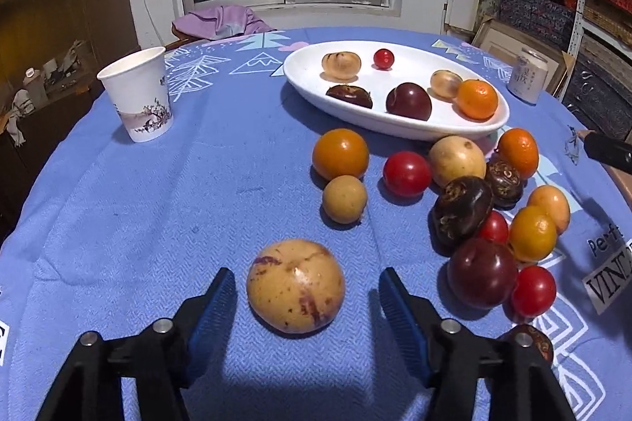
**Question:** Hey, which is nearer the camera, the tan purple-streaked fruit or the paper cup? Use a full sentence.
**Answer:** In the comparison between the tan purple-streaked fruit and the paper cup, the closer to the camera is the tan purple-streaked fruit.

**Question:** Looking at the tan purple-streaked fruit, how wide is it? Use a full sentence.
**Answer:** Side to side, the width of the tan purple-streaked fruit is about 4.2 cm.

